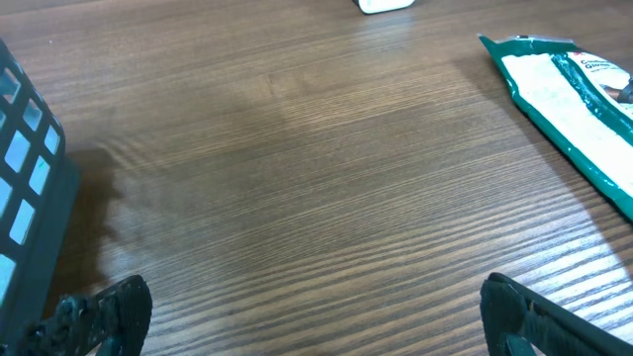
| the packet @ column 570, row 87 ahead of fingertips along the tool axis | 0.243m |
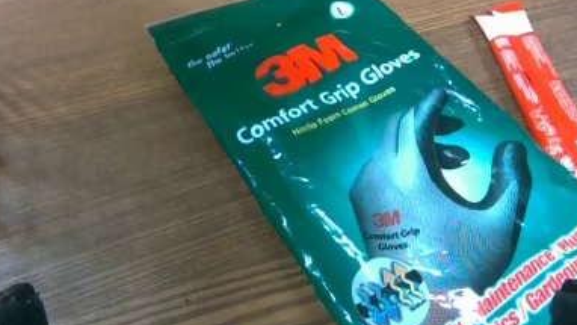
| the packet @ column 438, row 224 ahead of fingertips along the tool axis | 0.107m |
